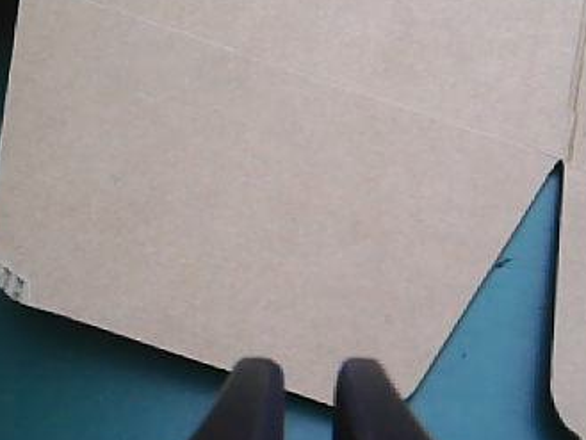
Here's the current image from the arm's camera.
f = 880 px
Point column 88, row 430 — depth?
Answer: 242 mm
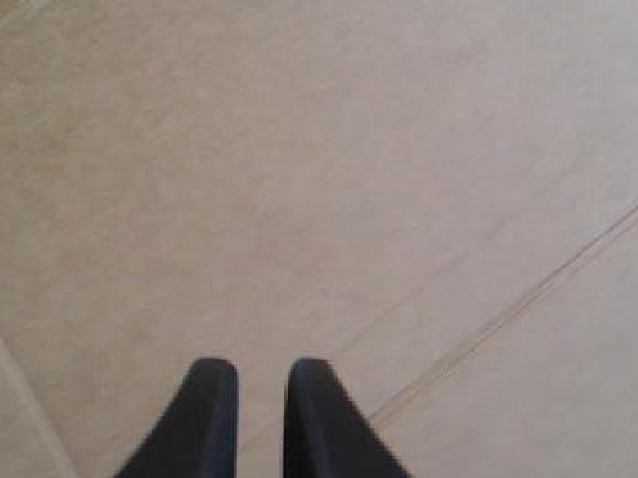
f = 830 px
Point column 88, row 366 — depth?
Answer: 249 mm
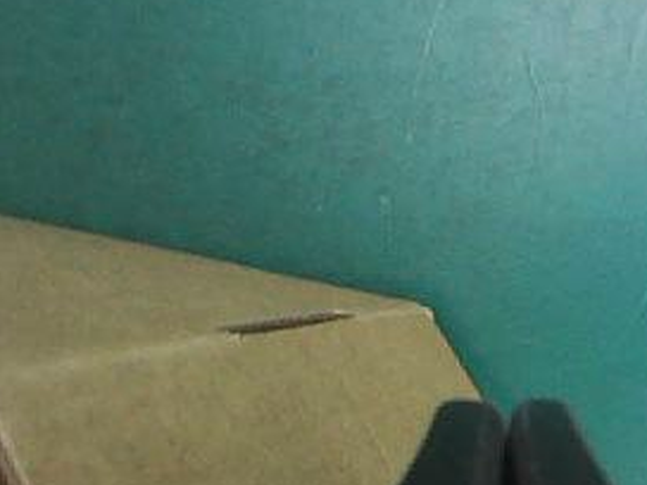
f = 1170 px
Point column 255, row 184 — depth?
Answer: 292 mm
